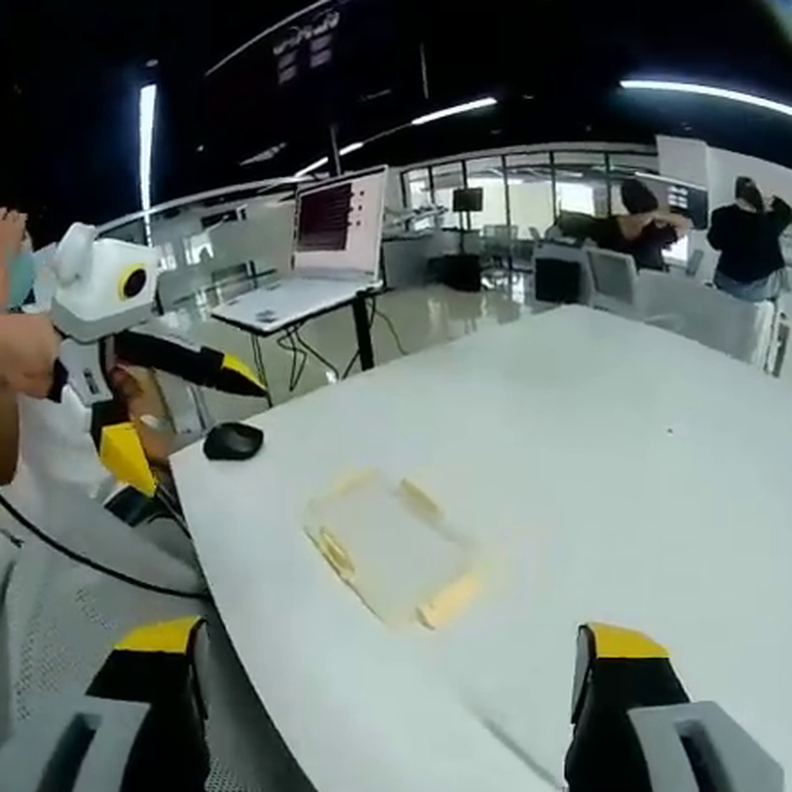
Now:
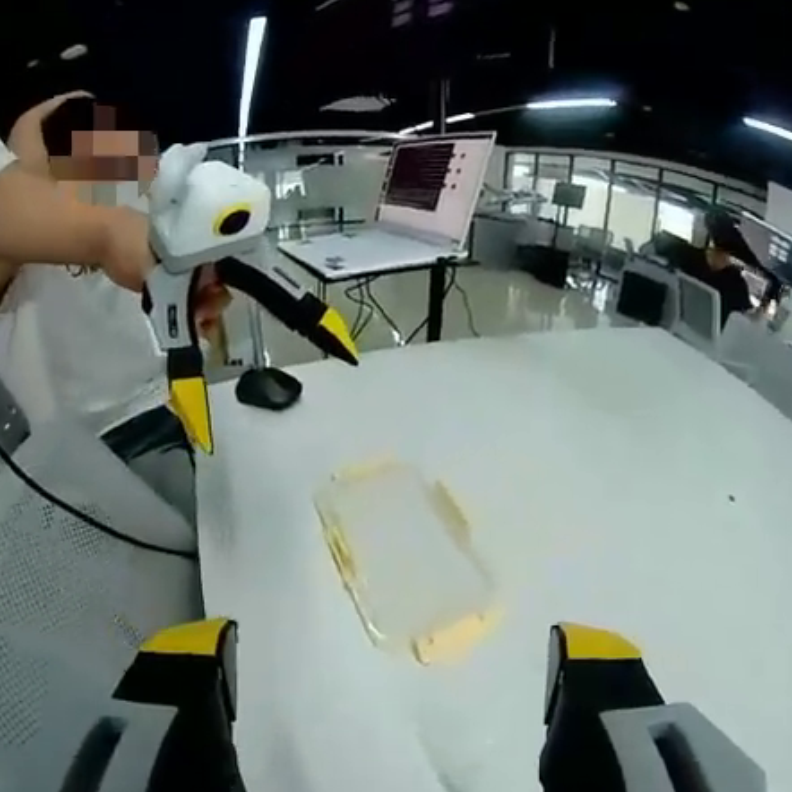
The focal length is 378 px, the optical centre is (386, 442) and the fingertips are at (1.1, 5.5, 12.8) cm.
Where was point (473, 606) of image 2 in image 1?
[460, 571]
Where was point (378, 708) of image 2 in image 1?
[404, 674]
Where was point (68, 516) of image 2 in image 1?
[90, 578]
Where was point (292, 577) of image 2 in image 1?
[298, 590]
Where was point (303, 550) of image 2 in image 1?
[302, 565]
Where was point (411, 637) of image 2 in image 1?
[415, 608]
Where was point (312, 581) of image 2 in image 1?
[317, 588]
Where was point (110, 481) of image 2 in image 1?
[118, 542]
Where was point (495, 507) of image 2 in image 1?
[459, 489]
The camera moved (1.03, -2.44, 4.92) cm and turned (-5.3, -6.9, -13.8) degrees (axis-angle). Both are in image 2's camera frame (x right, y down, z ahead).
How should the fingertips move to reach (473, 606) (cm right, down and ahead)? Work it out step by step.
Same point in image 1: (460, 571)
Lens distortion: too large to triangulate
Depth by eye: about 26.2 cm
Right of the camera: about 6.6 cm
Down from the camera: about 12.5 cm
From the fingertips = (right, down, depth) - fingertips = (6.6, 12.5, 26.2) - (1.1, 5.5, 12.8) = (5.5, 7.0, 13.4) cm
Between the fingers? no
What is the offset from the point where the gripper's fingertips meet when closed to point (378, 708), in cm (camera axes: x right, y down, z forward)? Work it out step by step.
Same point in image 1: (404, 674)
Lens distortion: too large to triangulate
Depth by eye: about 20.1 cm
Right of the camera: about -0.5 cm
Down from the camera: about 17.2 cm
From the fingertips = (right, down, depth) - fingertips = (-0.5, 17.2, 20.1) - (1.1, 5.5, 12.8) = (-1.6, 11.7, 7.3) cm
Between the fingers? no
